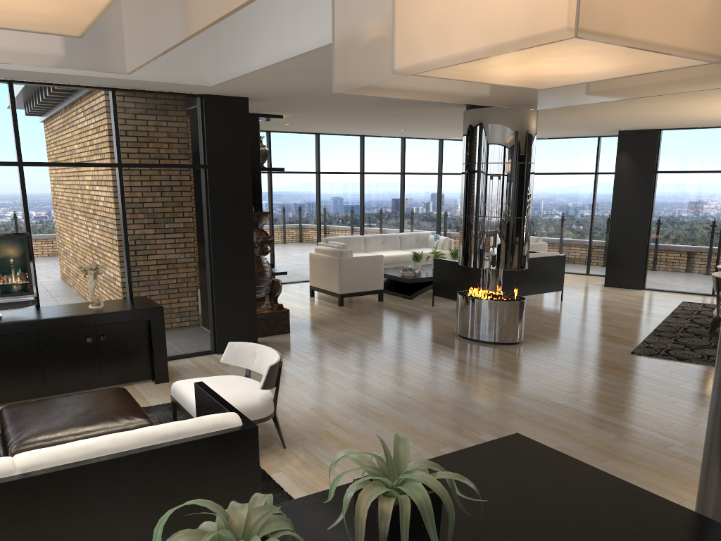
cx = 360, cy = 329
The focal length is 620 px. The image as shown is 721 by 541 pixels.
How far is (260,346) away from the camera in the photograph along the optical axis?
4.71 meters

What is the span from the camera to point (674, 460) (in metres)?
4.32

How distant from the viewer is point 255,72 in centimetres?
502

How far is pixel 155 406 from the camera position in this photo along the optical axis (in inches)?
209

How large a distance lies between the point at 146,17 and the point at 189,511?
7.99ft

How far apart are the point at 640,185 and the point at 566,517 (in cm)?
1056

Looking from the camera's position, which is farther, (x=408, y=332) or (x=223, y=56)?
(x=408, y=332)

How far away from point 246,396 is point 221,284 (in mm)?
2776

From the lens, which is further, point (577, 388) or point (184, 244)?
point (184, 244)

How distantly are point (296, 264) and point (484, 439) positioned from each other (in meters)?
7.72

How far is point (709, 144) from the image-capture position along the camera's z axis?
10119 millimetres

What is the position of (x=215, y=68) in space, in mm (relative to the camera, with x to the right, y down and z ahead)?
(-1310, -2365, 5626)

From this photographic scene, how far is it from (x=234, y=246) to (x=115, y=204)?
50.0 inches

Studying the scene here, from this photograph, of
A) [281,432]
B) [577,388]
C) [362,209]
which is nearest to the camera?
[281,432]

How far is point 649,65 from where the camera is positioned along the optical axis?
3.38 ft

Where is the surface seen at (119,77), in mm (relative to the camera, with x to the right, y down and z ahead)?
(-2074, -2175, 5346)

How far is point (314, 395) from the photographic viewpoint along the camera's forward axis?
5.61m

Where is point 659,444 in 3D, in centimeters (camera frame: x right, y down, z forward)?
(220, 84, 457)

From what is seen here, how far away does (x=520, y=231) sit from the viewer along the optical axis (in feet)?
23.0

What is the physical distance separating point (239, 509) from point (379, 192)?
11.7 metres

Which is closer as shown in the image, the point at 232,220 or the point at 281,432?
the point at 281,432

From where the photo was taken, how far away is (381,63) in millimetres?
1007

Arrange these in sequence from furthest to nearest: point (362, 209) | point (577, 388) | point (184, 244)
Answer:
point (362, 209)
point (184, 244)
point (577, 388)
